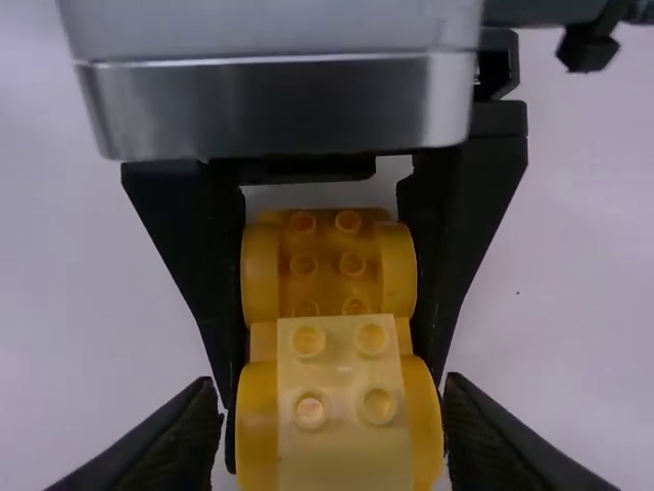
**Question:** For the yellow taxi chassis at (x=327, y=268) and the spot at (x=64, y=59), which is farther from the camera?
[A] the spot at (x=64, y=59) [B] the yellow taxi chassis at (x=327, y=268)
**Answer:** A

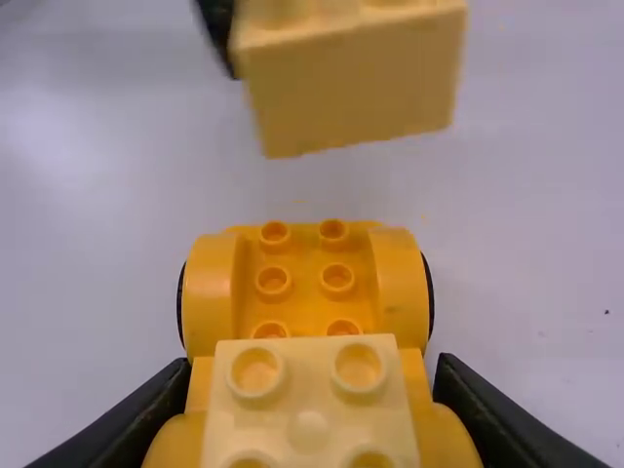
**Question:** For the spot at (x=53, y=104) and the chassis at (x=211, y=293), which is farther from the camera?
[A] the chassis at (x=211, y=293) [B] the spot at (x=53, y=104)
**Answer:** B

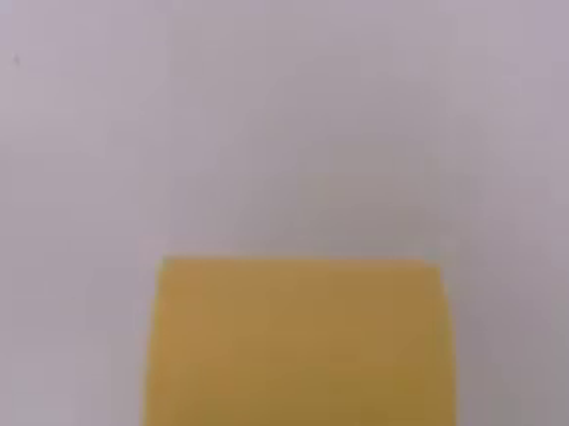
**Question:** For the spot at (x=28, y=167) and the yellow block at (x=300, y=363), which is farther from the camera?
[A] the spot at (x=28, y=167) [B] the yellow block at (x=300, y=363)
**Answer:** A

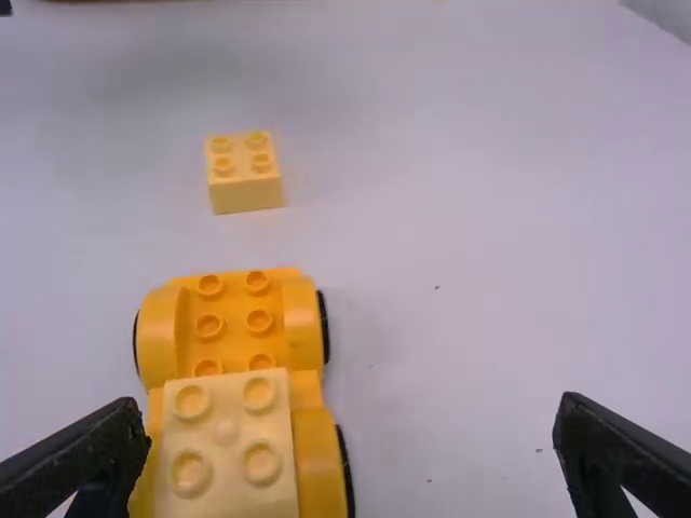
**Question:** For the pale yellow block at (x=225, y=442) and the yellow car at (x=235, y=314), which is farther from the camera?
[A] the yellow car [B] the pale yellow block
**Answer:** A

